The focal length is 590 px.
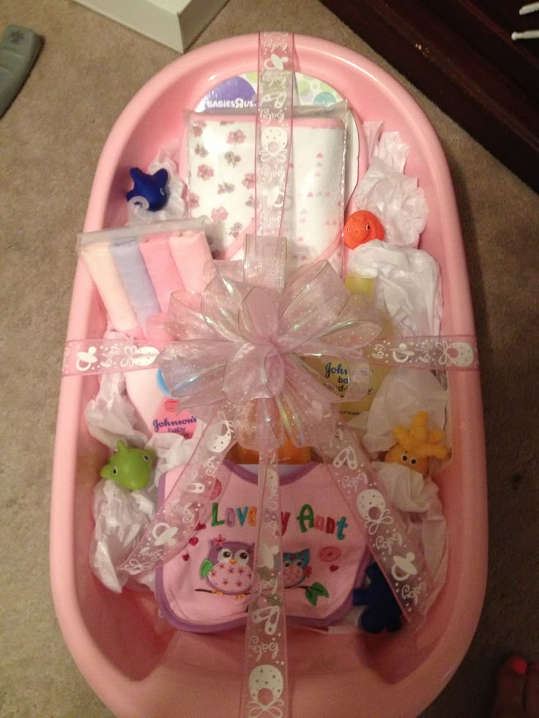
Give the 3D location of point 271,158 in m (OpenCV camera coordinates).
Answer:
(0.00, -0.29, 0.85)

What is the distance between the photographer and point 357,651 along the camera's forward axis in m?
0.71

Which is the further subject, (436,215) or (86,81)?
(86,81)

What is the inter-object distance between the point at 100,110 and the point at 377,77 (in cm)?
57

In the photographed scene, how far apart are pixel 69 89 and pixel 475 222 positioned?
33.4 inches

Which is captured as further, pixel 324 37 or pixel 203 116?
pixel 324 37

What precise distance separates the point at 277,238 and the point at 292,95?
28 centimetres

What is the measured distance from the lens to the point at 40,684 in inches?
35.4

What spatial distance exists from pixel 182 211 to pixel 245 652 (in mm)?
639

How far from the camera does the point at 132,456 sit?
764 mm

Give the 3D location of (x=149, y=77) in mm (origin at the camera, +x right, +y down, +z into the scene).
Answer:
(-243, -569, 1191)

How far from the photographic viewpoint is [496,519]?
971 millimetres

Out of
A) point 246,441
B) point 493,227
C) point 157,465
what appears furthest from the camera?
point 493,227

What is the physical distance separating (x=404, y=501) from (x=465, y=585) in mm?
118

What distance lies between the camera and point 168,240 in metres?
0.73

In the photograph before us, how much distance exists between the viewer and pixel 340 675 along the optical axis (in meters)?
0.65

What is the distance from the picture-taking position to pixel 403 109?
0.91 metres

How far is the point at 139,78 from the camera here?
120 centimetres

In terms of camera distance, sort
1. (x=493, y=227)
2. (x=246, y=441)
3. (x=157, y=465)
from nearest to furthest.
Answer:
1. (x=246, y=441)
2. (x=157, y=465)
3. (x=493, y=227)

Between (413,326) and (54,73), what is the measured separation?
91cm

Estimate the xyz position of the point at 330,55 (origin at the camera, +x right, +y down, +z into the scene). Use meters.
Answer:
(0.10, -0.48, 0.93)

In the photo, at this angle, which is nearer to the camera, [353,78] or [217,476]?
[217,476]

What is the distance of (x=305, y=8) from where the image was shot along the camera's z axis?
1236 millimetres
